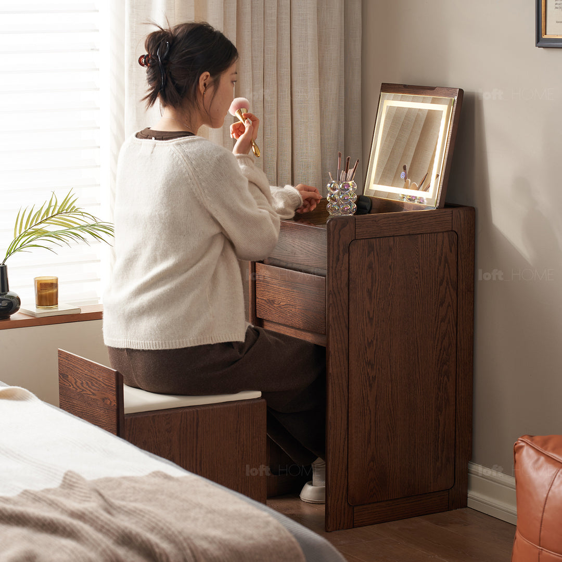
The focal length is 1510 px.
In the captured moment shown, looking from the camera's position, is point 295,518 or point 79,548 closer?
point 79,548

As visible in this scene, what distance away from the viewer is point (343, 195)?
4492mm

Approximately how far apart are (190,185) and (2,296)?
1.08 m

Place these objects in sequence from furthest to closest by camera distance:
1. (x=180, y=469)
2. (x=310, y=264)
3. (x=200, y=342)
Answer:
(x=310, y=264) > (x=200, y=342) > (x=180, y=469)

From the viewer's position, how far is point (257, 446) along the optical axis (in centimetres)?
387

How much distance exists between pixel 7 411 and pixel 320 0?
9.44 ft

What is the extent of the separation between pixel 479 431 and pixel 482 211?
69 centimetres

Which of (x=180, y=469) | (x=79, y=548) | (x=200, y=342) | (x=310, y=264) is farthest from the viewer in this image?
(x=310, y=264)

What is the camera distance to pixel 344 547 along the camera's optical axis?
4.12 meters

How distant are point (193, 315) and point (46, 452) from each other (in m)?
1.36

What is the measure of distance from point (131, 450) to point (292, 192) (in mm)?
2160

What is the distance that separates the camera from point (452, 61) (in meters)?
4.69

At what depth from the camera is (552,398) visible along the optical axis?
425 cm

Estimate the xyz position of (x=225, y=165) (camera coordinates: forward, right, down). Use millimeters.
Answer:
(3629, -133, -277)

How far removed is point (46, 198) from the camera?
479 centimetres

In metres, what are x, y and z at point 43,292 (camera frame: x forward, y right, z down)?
(4.60, -0.72, 0.04)

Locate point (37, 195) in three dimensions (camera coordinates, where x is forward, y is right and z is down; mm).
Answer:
(4773, -770, -270)

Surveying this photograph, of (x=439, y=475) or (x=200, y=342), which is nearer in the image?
(x=200, y=342)

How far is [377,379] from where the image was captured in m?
4.34

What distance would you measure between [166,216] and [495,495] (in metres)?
1.55

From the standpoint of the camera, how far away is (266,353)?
13.0ft

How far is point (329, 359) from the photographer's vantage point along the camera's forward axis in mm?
4182

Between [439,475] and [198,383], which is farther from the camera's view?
[439,475]
